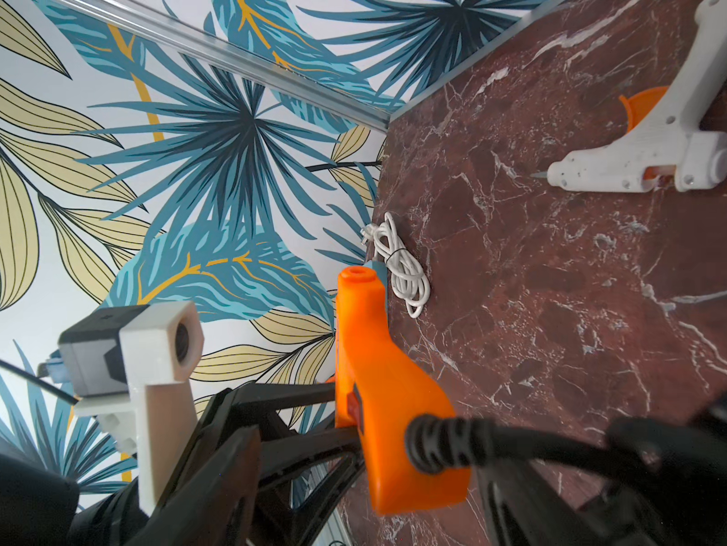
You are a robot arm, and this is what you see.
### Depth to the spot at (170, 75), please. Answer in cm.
54.0 cm

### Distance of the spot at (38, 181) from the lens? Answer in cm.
48.1 cm

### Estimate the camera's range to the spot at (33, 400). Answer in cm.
50.6 cm

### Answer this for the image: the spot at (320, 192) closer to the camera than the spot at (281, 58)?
no

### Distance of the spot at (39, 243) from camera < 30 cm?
no

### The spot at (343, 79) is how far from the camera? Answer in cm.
58.1 cm

